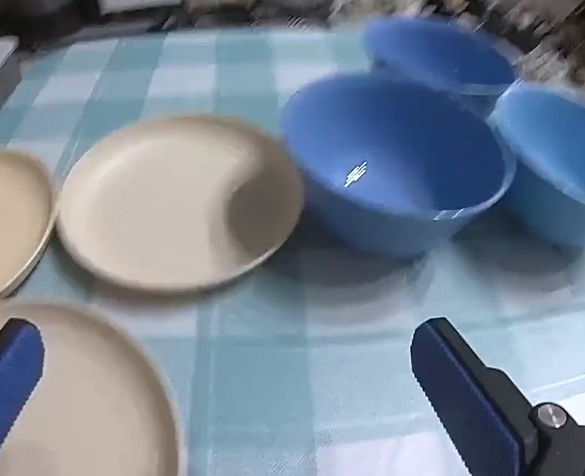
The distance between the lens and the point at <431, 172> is 14 inches.
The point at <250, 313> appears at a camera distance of 12 inches.
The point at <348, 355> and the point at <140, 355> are 5 inches apart.
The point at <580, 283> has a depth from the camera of 14 inches.
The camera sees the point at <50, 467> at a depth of 8 inches.
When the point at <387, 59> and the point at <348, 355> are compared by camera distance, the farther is the point at <387, 59>.
